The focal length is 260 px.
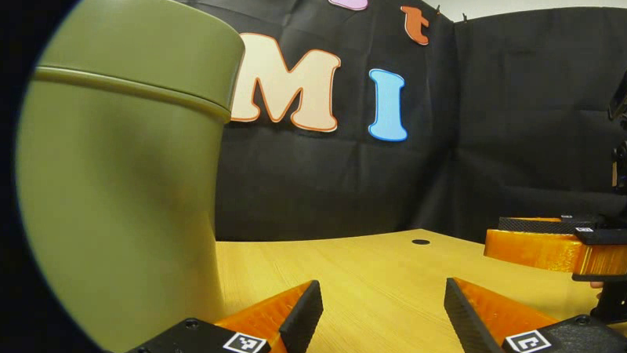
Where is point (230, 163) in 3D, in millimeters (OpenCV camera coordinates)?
(-217, -36, 624)

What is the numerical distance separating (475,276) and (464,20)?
145.5 centimetres

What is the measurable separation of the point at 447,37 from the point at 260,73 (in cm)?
104.3

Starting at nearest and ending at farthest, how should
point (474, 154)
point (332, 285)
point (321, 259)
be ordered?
point (332, 285) → point (321, 259) → point (474, 154)

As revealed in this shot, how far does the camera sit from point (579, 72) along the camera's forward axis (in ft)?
1.51

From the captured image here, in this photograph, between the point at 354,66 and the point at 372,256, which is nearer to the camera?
the point at 372,256

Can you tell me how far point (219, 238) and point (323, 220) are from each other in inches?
12.34

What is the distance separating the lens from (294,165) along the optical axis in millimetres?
698

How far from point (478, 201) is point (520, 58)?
0.78m

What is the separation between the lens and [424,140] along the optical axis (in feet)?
2.94

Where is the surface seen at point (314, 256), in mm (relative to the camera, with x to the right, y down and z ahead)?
(-5, 219, 590)

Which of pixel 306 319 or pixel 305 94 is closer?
pixel 306 319

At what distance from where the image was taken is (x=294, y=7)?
2.177 ft

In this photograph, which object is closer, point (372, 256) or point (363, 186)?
point (372, 256)

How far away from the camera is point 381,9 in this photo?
0.82 metres

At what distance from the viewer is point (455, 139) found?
98.2 cm

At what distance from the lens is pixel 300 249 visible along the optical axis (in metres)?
0.65

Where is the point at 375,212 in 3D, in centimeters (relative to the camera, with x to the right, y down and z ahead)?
(20.5, 13.9, 82.5)

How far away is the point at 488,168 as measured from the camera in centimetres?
84.0

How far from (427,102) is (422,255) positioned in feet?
2.28

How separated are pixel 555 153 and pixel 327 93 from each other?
0.85m

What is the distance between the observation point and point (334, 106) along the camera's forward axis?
737 mm

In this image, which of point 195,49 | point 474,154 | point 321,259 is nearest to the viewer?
point 195,49
